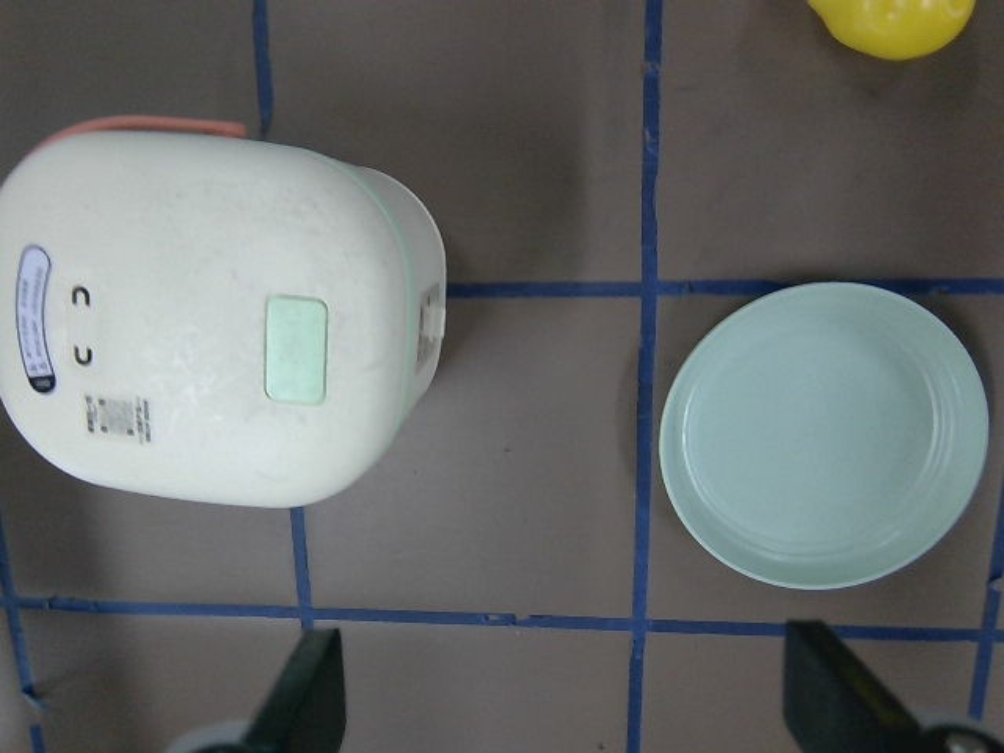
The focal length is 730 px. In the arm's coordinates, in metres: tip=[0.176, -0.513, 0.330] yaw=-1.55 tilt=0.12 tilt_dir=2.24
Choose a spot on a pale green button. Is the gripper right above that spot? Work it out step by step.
Pale green button: at (294, 320)
Spot straight below the gripper: (572, 381)
Offset right in the image ≈ -0.114 m
Offset up in the image ≈ 0.058 m
Image right, in the arm's axes = (cos(yaw), sin(yaw)) = (cos(-1.55), sin(-1.55)) = (0.021, -1.000)
Image up, in the arm's axes = (-sin(yaw), cos(yaw)) = (1.000, 0.021)
Move = offset right × image right + offset up × image up = -0.114 × (0.021, -1.000) + 0.058 × (1.000, 0.021) = (0.056, 0.115) m
Goal = tip + move = (0.176, -0.513) + (0.056, 0.115) = (0.232, -0.398) m
Length of the move = √(0.056² + 0.115²) = 0.128 m
Lined up (within 0.02 m)? 0.128 ≥ 0.02, so no
